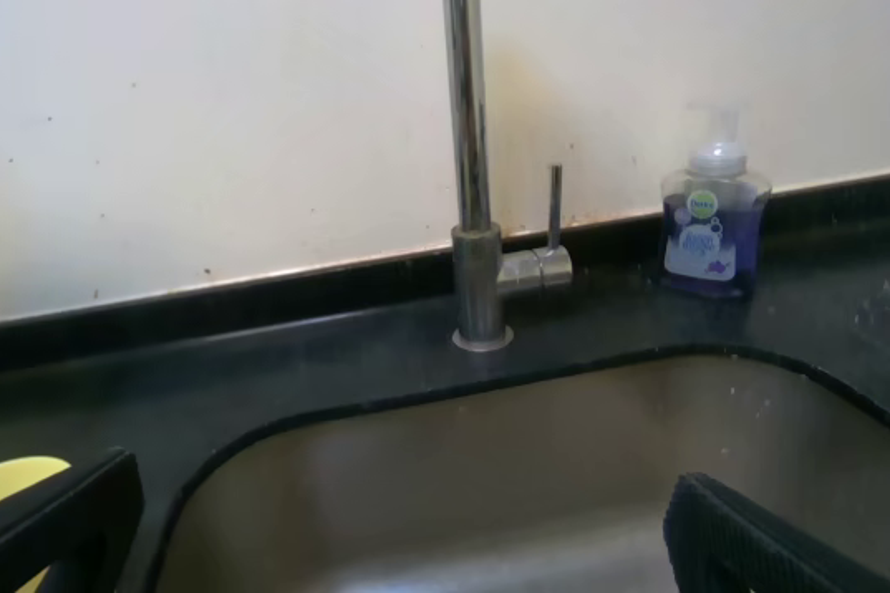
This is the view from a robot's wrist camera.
left/right distance from the fingertips to the faucet at (468,179)
(in m) Leave out the unit. Use signs: + is right.
Answer: 0.041
How much does the wrist need to advance for the fingertips to be even with the faucet at (468,179) in m? Leave out the unit.
Answer: 0.318
